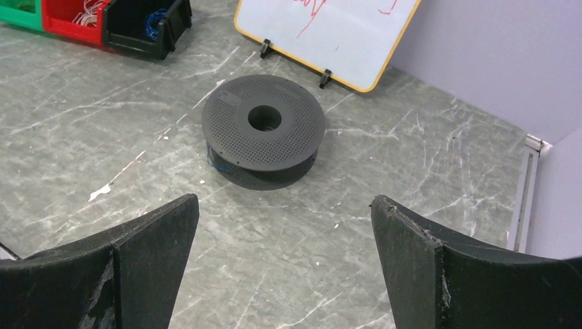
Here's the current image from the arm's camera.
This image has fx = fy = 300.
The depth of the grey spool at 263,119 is 515 mm.
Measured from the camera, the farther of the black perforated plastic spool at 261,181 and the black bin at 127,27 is the black bin.
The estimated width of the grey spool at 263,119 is 189 mm.
